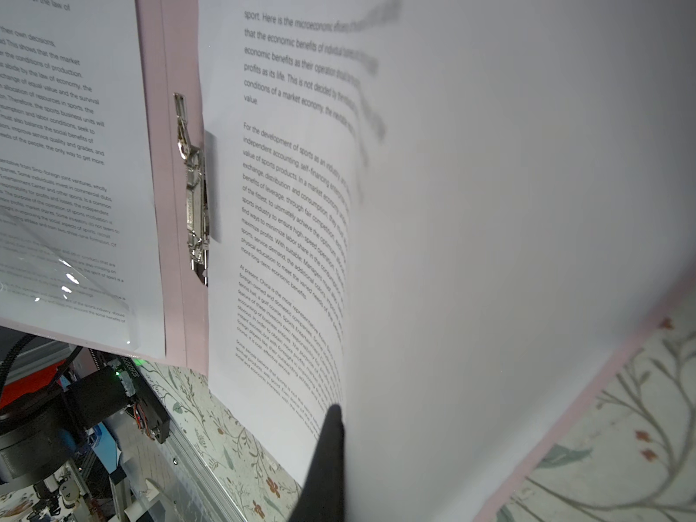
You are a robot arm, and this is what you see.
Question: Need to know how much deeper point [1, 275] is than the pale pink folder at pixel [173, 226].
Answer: Depth difference is 4.1 centimeters.

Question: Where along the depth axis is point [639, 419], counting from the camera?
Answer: I'd say 10.0 centimeters.

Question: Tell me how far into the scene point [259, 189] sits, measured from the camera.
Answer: Close to 16.4 centimeters.

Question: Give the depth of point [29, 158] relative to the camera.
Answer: Estimated at 20.8 centimeters.

